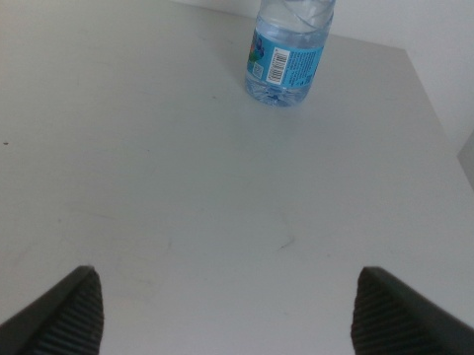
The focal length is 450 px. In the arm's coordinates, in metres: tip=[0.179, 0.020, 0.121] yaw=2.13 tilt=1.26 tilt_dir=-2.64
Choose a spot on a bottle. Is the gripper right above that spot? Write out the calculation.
Bottle: at (293, 21)
Spot straight below the gripper: below the image
Gap right in the image ≈ 0.070 m
Gap up in the image ≈ 0.303 m
Image right, in the arm's axes = (cos(yaw), sin(yaw)) = (cos(2.13), sin(2.13)) = (-0.531, 0.848)
Image up, in the arm's axes = (-sin(yaw), cos(yaw)) = (-0.848, -0.531)
Move = gap right × image right + gap up × image up = 0.070 × (-0.531, 0.848) + 0.303 × (-0.848, -0.531) = (-0.294, -0.102) m
New position = tip + move = (0.179, 0.020) + (-0.294, -0.102) = (-0.115, -0.082) m
Distance to move = √((-0.294)² + (-0.102)²) = 0.311 m
Lined up (within 0.02 m)? 0.311 ≥ 0.02, so no
